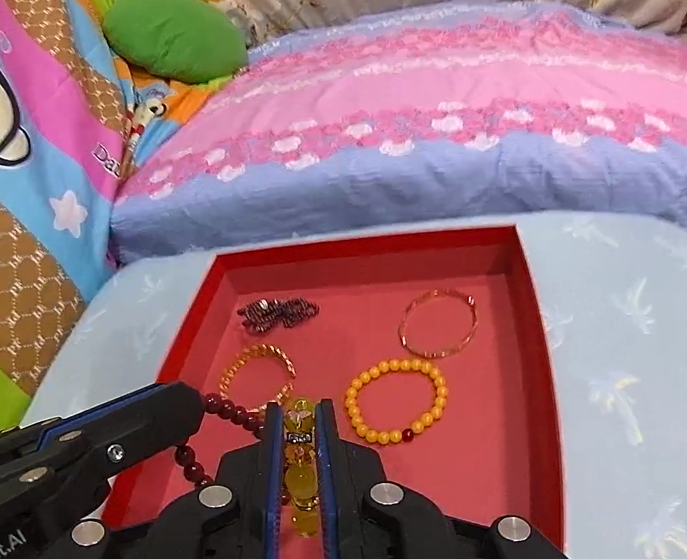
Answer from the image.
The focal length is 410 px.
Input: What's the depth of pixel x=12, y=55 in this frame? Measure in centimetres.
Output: 36.0 cm.
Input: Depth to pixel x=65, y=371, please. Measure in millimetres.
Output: It's 350 mm away.
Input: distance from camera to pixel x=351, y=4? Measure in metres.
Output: That's 0.930 m.
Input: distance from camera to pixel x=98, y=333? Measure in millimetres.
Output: Roughly 381 mm.
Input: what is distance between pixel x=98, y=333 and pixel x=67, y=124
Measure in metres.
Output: Just about 0.313 m.
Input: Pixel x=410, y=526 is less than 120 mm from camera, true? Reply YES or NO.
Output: YES
